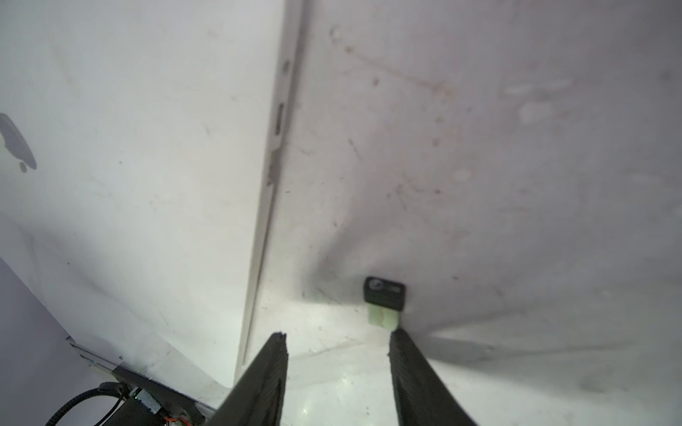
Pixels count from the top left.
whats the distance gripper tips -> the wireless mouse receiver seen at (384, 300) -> 2.7 centimetres
